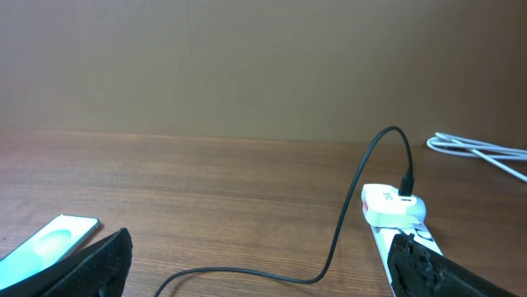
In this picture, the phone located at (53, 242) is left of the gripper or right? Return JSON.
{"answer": "left"}
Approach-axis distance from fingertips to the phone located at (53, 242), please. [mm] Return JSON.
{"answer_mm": 179}
